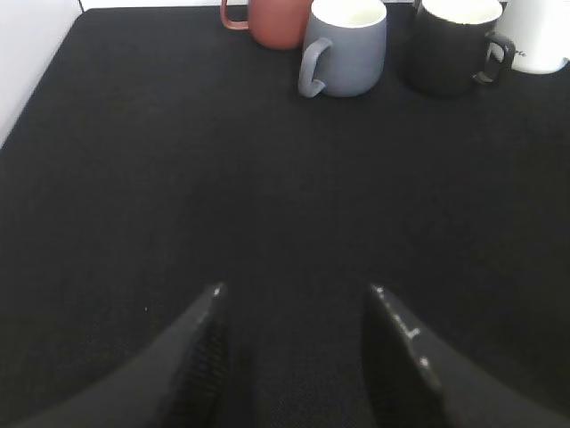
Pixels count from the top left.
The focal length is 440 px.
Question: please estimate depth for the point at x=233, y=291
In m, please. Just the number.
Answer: 0.314

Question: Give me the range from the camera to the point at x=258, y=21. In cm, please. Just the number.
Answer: 52.5

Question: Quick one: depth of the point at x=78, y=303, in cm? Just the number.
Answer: 30.8

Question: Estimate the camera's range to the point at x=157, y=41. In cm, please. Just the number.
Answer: 54.7

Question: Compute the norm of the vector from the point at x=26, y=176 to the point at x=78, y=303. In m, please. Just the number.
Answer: 0.150

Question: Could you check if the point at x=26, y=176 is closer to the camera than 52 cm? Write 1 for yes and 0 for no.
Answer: 1

